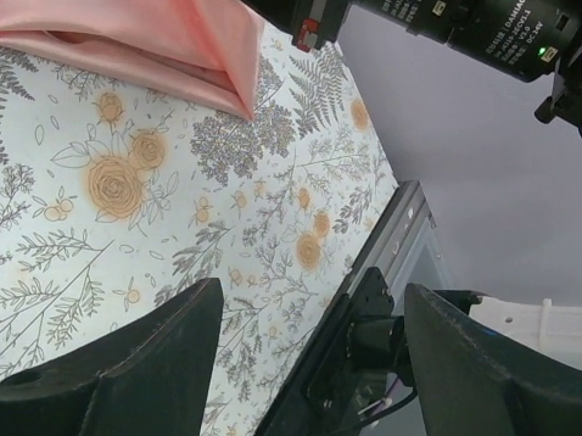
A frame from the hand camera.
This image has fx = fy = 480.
Input: Compared with the jaws, is the shiny cloth at x=110, y=6 on the left or the right?
Output: Left.
Input: What is the depth value of the shiny cloth at x=110, y=6 (metres)? A rough figure will do.
Output: 0.33 m.
